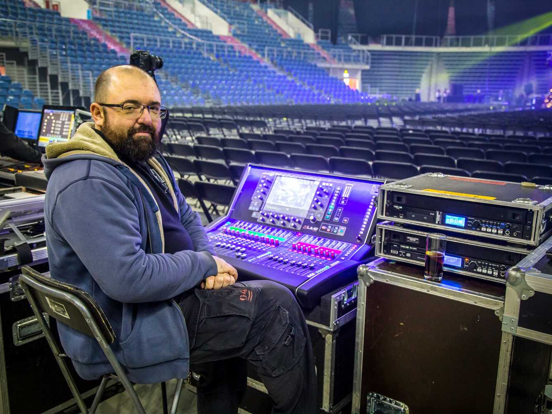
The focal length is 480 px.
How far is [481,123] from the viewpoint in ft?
35.7

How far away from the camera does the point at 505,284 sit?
5.50 feet

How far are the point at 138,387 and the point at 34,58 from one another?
1094 cm

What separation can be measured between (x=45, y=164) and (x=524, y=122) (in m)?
11.8

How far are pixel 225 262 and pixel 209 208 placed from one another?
4081 millimetres

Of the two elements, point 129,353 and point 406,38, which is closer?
point 129,353

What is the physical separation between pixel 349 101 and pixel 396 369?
23738 mm

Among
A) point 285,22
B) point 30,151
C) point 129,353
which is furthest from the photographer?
point 285,22

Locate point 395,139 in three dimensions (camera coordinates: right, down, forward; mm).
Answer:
(1851, -1048, 7421)

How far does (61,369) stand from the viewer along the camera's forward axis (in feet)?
5.37

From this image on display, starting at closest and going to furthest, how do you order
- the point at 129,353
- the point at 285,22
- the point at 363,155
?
the point at 129,353
the point at 363,155
the point at 285,22

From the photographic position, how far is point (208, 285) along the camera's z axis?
5.28 feet

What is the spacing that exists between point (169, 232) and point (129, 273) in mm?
342

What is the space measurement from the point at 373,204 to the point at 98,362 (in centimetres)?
128

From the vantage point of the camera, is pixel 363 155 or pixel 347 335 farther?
pixel 363 155

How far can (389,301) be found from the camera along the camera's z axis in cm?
190

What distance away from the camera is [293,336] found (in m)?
1.63

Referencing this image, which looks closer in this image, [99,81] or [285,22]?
[99,81]

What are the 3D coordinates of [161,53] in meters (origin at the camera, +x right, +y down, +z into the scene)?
(-3.93, -5.27, 16.35)

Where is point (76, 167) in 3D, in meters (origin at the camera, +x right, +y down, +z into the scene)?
(-0.59, -0.12, 1.40)

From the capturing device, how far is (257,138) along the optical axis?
783cm

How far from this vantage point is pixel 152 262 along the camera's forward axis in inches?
56.3

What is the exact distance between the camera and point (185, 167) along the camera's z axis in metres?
5.53
